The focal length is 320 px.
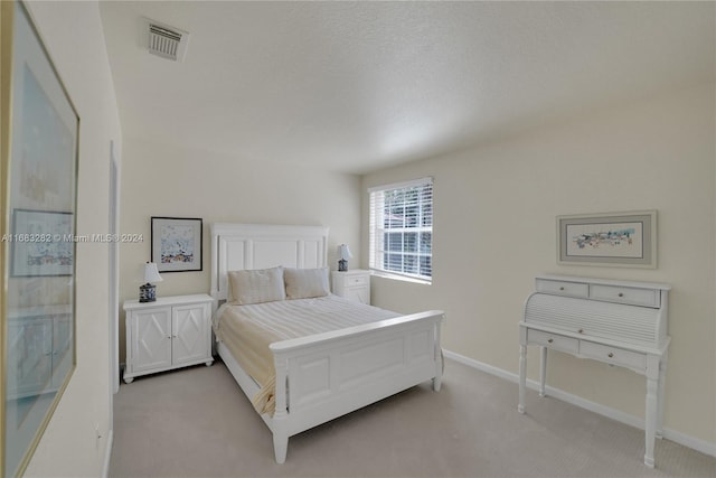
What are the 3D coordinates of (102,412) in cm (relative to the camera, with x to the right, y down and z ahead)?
(-138, 94, 173)

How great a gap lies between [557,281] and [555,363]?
0.77 metres

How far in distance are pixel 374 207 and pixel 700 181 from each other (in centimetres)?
353

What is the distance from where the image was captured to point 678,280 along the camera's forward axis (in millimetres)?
2268

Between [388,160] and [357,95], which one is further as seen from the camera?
[388,160]

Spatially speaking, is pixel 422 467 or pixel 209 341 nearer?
pixel 422 467

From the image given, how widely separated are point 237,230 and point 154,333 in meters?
1.40

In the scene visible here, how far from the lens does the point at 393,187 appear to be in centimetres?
460

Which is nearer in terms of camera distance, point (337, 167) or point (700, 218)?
point (700, 218)

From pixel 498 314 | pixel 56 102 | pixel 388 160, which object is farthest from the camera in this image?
pixel 388 160

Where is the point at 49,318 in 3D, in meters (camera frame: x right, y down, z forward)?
(-0.74, 0.19, 0.76)

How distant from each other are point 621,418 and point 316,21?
3.48 m

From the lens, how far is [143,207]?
3459 millimetres

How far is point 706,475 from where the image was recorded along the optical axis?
1.96 metres

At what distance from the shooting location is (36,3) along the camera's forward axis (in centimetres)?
68

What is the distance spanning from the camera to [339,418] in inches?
99.7

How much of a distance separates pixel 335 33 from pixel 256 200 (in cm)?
289

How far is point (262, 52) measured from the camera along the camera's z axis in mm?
1820

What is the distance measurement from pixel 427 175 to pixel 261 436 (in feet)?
10.7

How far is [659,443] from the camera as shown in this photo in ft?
7.36

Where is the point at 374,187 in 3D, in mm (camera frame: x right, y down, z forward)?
(251, -796, 4949)

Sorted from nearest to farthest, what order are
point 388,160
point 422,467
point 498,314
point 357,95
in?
point 422,467 < point 357,95 < point 498,314 < point 388,160

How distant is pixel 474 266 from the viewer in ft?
11.6
